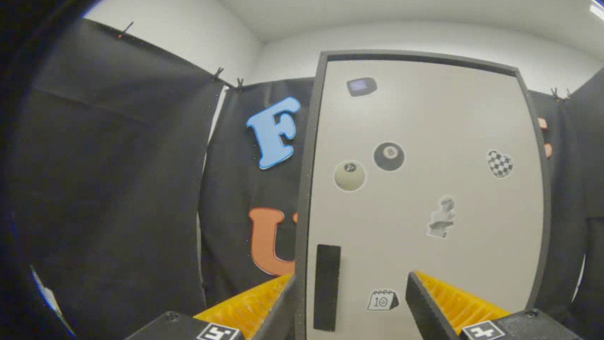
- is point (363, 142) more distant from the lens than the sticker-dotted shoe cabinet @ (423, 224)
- yep
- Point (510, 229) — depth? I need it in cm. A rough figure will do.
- About 21 cm.
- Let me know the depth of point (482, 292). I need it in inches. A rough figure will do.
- Looks like 8 in.
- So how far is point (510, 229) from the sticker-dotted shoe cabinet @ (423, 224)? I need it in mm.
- Just about 137 mm.
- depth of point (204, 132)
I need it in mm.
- I'd estimate 1080 mm.
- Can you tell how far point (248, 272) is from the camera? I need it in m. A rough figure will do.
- About 0.87 m.
